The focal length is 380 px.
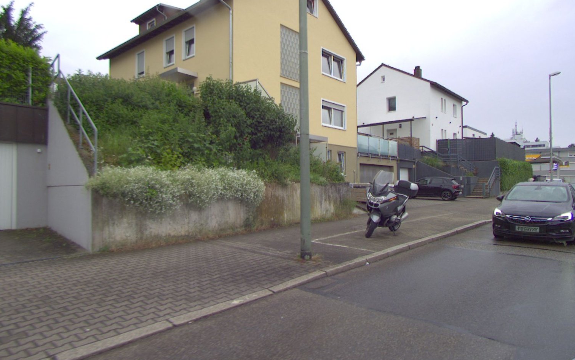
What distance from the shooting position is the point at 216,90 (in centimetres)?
1105

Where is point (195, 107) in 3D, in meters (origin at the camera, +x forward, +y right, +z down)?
(11.76, -2.89, -2.19)

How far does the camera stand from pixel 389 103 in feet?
117

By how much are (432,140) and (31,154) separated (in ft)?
99.0

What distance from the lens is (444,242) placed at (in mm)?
8778

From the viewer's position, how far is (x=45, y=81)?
11.1 metres

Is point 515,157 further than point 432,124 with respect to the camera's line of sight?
Yes

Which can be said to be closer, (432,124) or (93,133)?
(93,133)

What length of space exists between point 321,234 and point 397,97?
93.9 feet

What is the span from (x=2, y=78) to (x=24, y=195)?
125 inches

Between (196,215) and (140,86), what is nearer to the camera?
(196,215)

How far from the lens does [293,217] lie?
11.3 metres

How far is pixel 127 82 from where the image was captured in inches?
438

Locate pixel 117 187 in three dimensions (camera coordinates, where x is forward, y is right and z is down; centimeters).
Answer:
(716, -325, 14)

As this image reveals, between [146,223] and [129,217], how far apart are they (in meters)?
0.38

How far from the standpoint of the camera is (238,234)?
29.4ft

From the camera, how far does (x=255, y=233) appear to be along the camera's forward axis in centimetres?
929

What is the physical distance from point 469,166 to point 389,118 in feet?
26.1

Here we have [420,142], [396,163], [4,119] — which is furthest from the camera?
[420,142]

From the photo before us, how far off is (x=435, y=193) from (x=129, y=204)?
20.7m

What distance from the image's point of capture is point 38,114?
10.4 meters

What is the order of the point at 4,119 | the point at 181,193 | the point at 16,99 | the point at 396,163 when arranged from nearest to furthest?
the point at 181,193, the point at 4,119, the point at 16,99, the point at 396,163

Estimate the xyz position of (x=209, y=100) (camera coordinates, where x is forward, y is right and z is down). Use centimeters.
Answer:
(1102, -230, -225)
